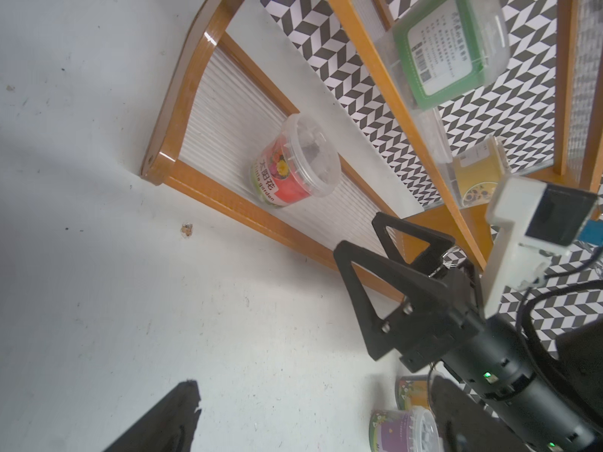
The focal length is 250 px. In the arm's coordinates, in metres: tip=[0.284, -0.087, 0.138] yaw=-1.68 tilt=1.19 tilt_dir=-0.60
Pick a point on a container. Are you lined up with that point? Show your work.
Container: pixel (297, 167)
Spot straight below the gripper: (162, 387)
Gap right in the picture ≈ 0.032 m
Gap up in the picture ≈ 0.147 m
Picture right, in the arm's axes = (cos(yaw), sin(yaw)) = (cos(-1.68), sin(-1.68)) = (-0.109, -0.994)
Picture up, in the arm's axes = (-sin(yaw), cos(yaw)) = (0.994, -0.109)
Move = gap right * picture right + gap up * picture up = 0.032 * (-0.109, -0.994) + 0.147 * (0.994, -0.109) = (0.143, -0.048) m
New position = tip + move = (0.284, -0.087) + (0.143, -0.048) = (0.427, -0.135) m
Length of the move = sqrt(0.143^2 + (-0.048)^2) = 0.151 m
Lined up (within 0.02 m)? 0.151 >= 0.02, so no
